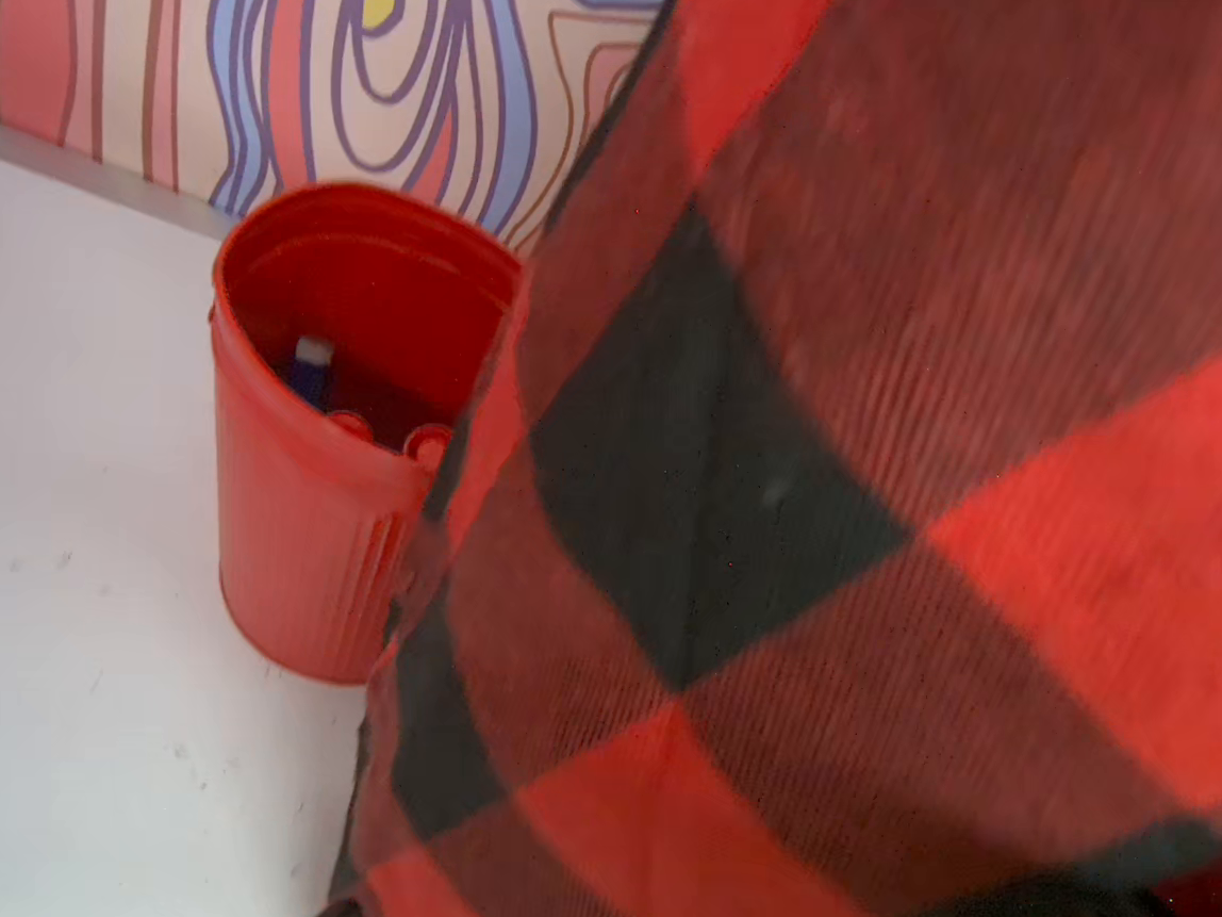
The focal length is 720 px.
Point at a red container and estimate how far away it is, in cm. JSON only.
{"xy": [347, 264], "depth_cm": 25.3}
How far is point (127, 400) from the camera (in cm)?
31.6
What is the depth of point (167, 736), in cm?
26.6
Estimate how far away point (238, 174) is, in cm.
39.3
